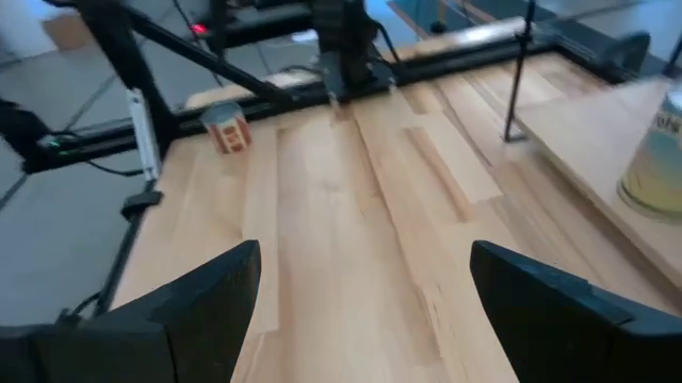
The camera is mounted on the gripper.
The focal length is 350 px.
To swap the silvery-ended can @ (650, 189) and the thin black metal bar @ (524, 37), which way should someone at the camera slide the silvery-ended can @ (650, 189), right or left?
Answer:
left
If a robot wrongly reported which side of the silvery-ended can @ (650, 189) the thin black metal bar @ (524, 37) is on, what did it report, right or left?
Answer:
right
